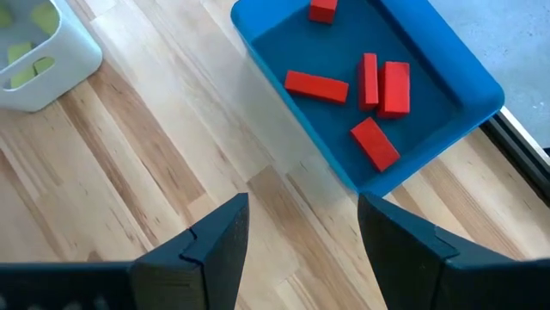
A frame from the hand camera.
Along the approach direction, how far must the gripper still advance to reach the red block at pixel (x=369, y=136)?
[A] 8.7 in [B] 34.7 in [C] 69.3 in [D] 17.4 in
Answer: A
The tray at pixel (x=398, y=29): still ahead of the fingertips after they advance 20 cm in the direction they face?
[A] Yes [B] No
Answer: A
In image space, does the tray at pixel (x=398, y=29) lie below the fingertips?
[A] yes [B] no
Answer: B
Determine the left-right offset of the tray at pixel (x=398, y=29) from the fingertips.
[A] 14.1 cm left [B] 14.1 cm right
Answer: B
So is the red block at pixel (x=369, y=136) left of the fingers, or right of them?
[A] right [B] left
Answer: A
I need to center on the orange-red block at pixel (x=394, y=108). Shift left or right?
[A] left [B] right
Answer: B
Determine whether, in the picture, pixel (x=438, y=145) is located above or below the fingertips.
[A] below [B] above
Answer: B
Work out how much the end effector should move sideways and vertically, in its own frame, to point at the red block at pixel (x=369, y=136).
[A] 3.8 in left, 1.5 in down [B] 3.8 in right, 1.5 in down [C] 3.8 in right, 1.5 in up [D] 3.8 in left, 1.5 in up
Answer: B
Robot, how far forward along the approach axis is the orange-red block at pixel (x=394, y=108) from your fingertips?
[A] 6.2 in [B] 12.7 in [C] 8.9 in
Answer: C
